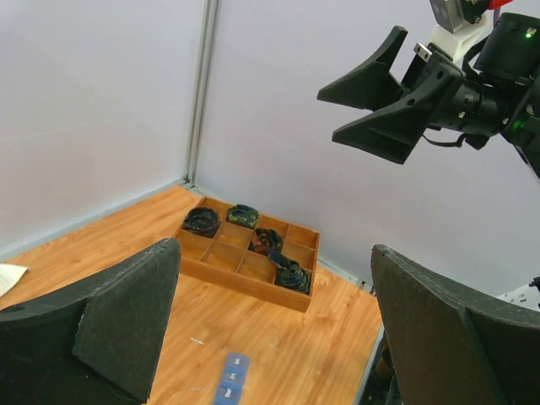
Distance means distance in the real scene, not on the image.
dist pixel x=153, y=270 to pixel x=332, y=14:
0.793 metres.
measured depth of pixel x=372, y=165:
0.822 metres.
pixel x=464, y=170 vs pixel x=283, y=363 closest:
Pixel x=283, y=363.
viewer distance to pixel x=73, y=151:
0.717 metres.
depth to pixel x=332, y=14:
0.741 metres.
depth reading for pixel x=153, y=270:
0.116 metres.
depth of pixel x=483, y=194:
0.727 metres.
